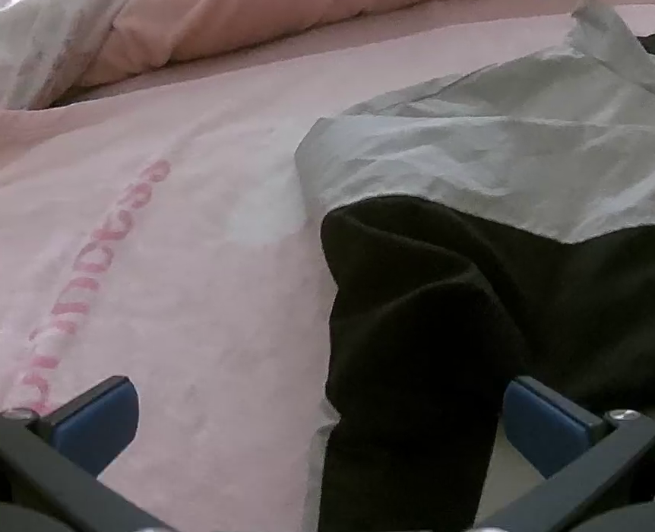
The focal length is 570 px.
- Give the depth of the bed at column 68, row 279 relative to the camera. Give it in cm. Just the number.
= 31.5
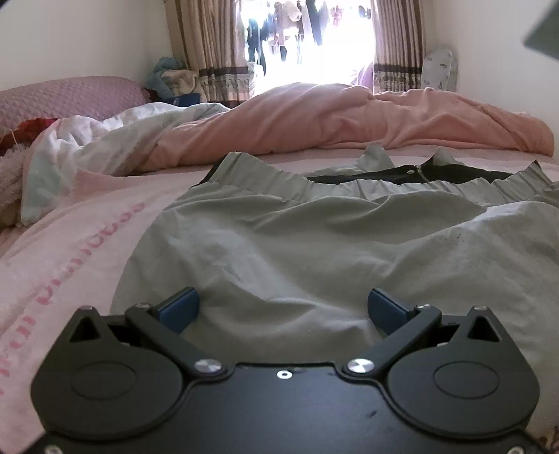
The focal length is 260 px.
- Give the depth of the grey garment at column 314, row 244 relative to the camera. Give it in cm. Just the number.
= 19.9
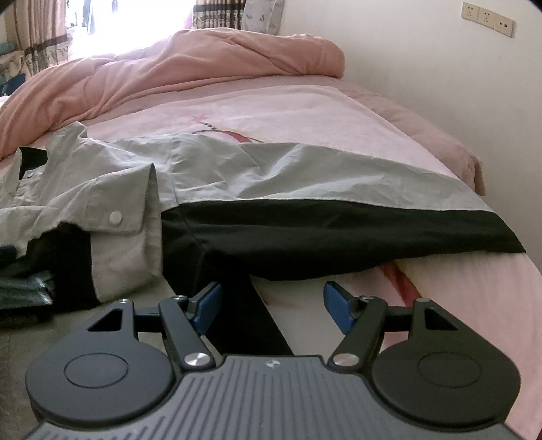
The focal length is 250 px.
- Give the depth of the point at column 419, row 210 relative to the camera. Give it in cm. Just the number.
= 23.4
